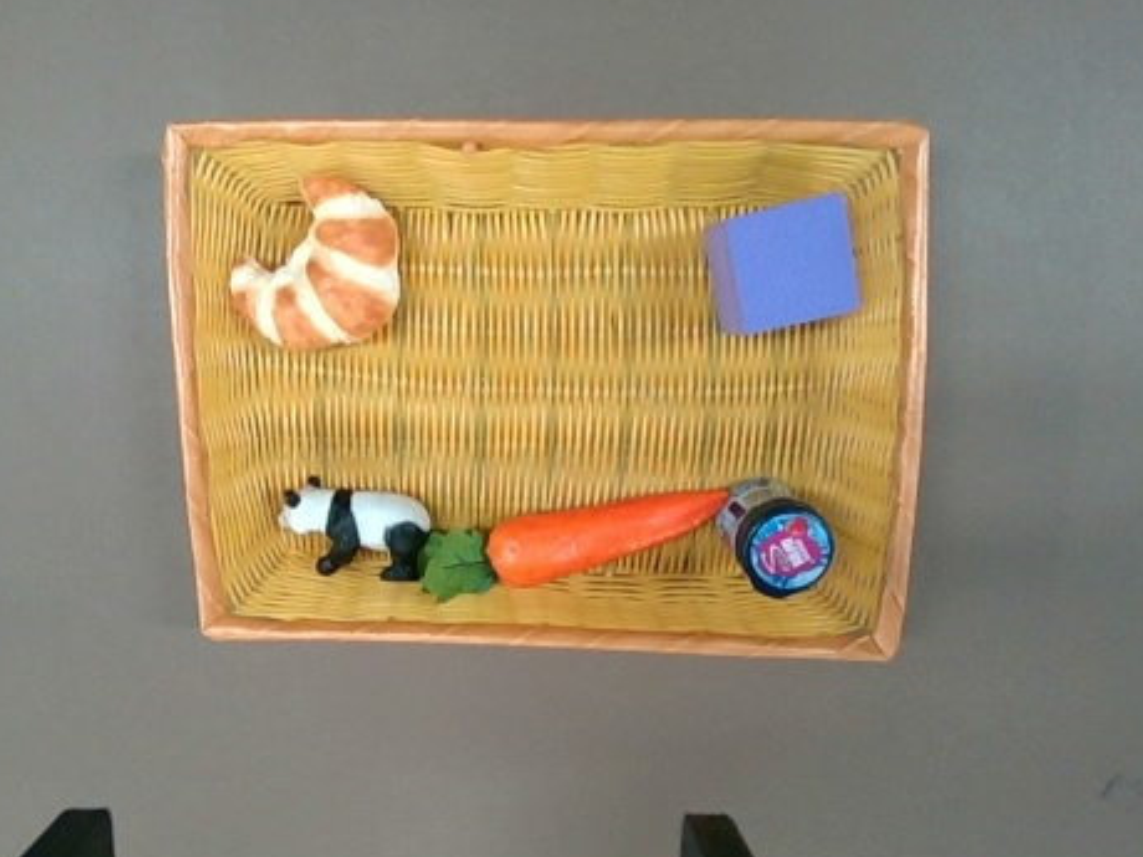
Which vertical rule-of-thirds line is the toy panda farther from: left or right? Answer: right
Cutting the print down the middle and keeping only the right piece, would you still have most of the croissant? Answer: no
